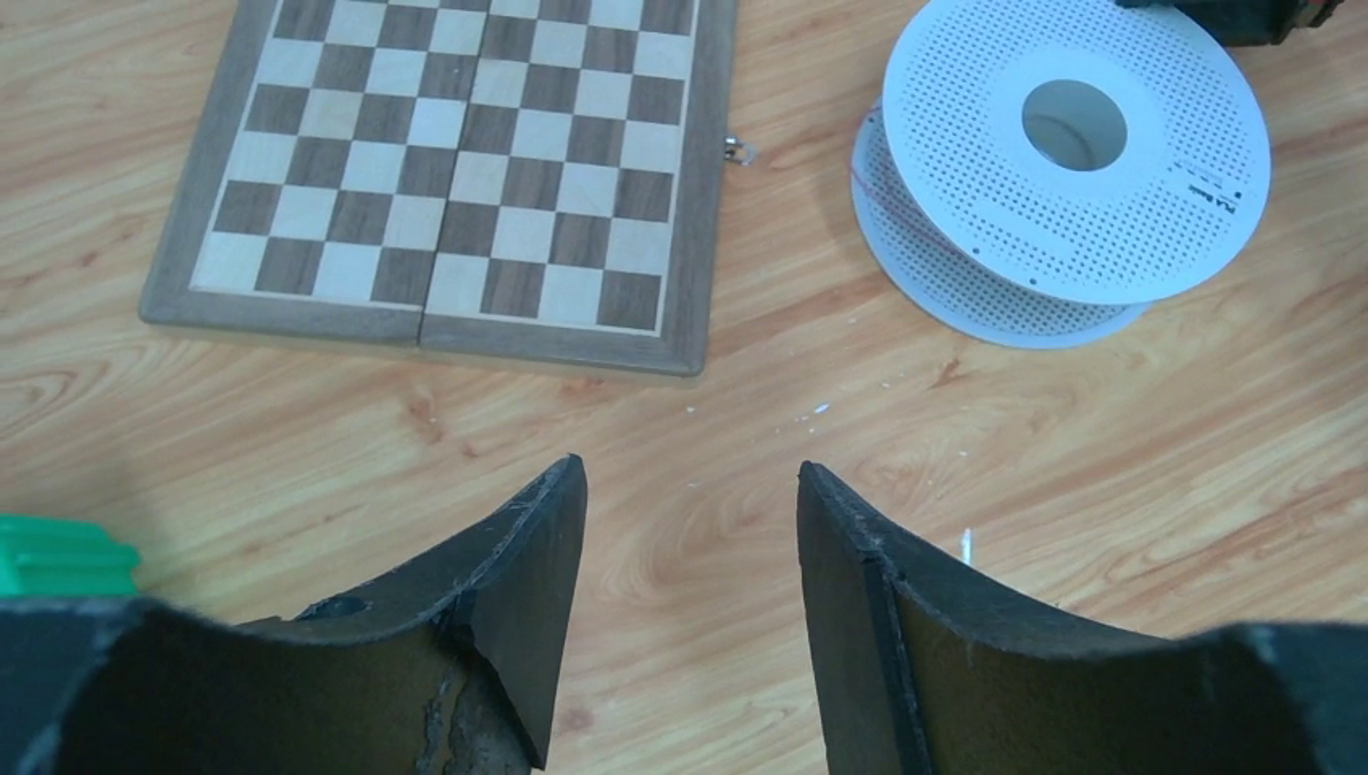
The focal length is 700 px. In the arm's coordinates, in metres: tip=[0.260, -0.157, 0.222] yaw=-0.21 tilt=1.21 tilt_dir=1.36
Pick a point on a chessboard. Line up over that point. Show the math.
Chessboard: at (449, 197)
Going straight down, the gripper lands at: (685, 560)
Error right in the image ≈ -0.129 m
Error up in the image ≈ 0.183 m
Image right, in the arm's axes = (cos(yaw), sin(yaw)) = (cos(-0.21), sin(-0.21)) = (0.978, -0.208)
Image up, in the arm's axes = (-sin(yaw), cos(yaw)) = (0.208, 0.978)
Move = error right * image right + error up * image up = -0.129 * (0.978, -0.208) + 0.183 * (0.208, 0.978) = (-0.088, 0.206) m
Goal = tip + move = (0.260, -0.157) + (-0.088, 0.206) = (0.172, 0.049) m
Distance to move = sqrt((-0.088)^2 + 0.206^2) = 0.224 m
Lined up to begin with (within 0.02 m)? 0.224 >= 0.02, so no
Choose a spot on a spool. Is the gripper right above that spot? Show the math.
Spool: at (1062, 165)
Going straight down, the gripper lands at: (685, 560)
Error right in the image ≈ 0.199 m
Error up in the image ≈ 0.206 m
Image right, in the arm's axes = (cos(yaw), sin(yaw)) = (cos(-0.21), sin(-0.21)) = (0.978, -0.208)
Image up, in the arm's axes = (-sin(yaw), cos(yaw)) = (0.208, 0.978)
Move = error right * image right + error up * image up = 0.199 * (0.978, -0.208) + 0.206 * (0.208, 0.978) = (0.237, 0.160) m
Goal = tip + move = (0.260, -0.157) + (0.237, 0.160) = (0.497, 0.003) m
Distance to move = sqrt(0.237^2 + 0.160^2) = 0.286 m
Lined up (within 0.02 m)? 0.286 >= 0.02, so no
